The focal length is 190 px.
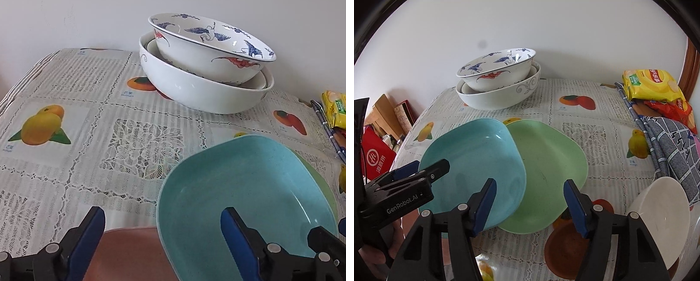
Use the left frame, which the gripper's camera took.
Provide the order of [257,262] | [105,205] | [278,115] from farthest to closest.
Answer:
1. [278,115]
2. [105,205]
3. [257,262]

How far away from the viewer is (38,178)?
0.149 m

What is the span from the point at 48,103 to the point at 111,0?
9.05 inches

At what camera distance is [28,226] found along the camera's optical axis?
0.386 ft

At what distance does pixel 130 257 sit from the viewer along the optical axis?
0.114 meters

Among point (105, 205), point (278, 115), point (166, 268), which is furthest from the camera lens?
point (278, 115)

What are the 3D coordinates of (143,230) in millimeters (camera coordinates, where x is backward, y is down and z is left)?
(-120, 61, 20)

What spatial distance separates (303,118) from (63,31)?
530 millimetres

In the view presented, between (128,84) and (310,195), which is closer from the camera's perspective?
(310,195)

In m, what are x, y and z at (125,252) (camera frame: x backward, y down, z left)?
(-0.114, 0.078, 0.033)

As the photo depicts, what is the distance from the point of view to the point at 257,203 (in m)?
0.138

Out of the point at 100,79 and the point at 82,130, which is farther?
the point at 100,79

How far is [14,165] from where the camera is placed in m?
0.150

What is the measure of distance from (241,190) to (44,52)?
463 mm

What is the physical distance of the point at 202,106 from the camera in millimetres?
223

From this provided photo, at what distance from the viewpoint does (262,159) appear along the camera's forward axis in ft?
0.510

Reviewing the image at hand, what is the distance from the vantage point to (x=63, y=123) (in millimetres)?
199

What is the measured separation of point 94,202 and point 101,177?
0.082 feet

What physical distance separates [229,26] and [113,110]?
251 mm

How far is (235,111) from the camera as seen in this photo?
0.781 feet

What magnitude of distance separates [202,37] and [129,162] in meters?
0.259

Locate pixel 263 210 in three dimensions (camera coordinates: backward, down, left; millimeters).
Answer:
(-135, 55, -74)

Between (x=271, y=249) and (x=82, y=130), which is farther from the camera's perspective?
(x=82, y=130)
